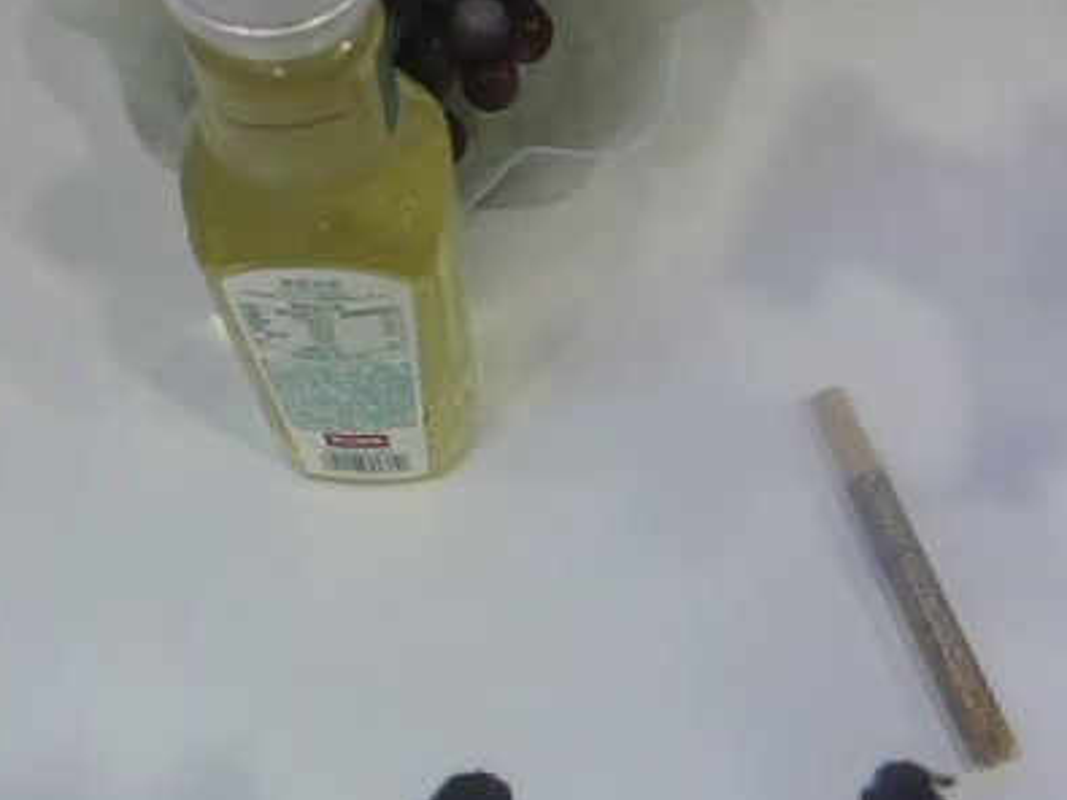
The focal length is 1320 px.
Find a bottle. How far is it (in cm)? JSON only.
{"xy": [320, 158], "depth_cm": 28.4}
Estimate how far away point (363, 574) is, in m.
0.408
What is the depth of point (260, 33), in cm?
24.8
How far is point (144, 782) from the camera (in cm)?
38.1
